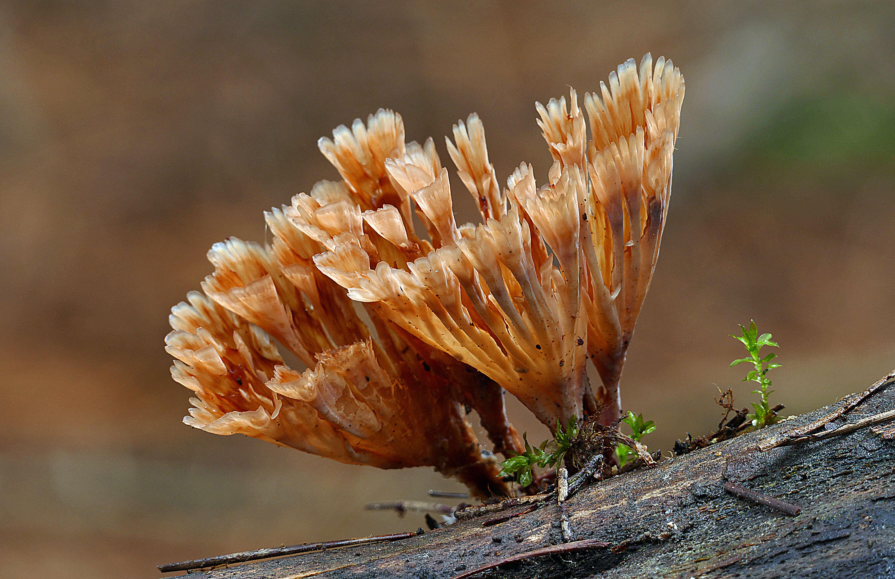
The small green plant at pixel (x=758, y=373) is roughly 5 mm across.
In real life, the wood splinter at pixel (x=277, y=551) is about 26 mm long.
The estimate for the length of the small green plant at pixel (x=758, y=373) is 12 mm.
